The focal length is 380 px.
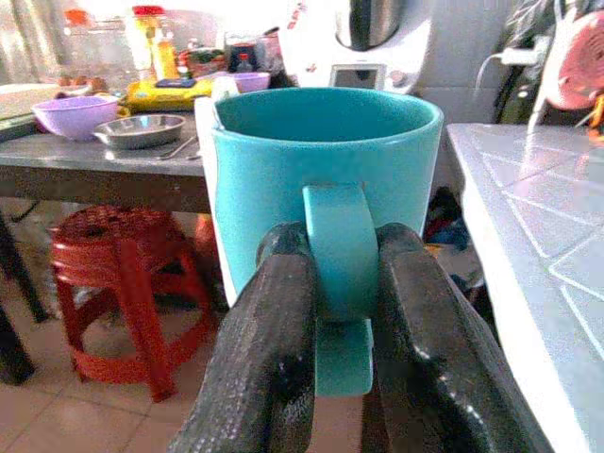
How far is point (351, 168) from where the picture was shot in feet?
0.31

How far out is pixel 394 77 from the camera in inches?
31.96

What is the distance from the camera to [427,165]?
0.360 feet

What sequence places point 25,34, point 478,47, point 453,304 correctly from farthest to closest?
point 25,34, point 478,47, point 453,304

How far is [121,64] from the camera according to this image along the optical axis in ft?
3.85

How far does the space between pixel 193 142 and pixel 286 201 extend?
60.4 centimetres

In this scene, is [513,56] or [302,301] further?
[513,56]

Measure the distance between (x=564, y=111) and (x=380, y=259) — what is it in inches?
31.91

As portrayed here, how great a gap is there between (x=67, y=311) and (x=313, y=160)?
109.2cm

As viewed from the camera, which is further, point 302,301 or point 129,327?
point 129,327

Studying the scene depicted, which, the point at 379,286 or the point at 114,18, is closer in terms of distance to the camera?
the point at 379,286

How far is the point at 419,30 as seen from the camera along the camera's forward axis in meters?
0.83

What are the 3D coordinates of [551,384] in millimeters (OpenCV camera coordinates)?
(132, 87, 205)

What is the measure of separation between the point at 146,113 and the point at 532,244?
2.772 feet

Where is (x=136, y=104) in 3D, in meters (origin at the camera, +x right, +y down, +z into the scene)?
(-0.389, -0.275, 0.883)

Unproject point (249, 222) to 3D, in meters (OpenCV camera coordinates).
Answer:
(-0.016, 0.000, 0.110)

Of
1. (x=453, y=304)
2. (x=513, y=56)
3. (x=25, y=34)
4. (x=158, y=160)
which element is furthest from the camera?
(x=25, y=34)

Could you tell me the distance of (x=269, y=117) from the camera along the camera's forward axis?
158 millimetres

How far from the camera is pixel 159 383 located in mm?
970

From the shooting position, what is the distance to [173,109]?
2.904 ft

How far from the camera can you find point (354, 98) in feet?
0.53

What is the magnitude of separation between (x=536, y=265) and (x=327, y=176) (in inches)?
10.65
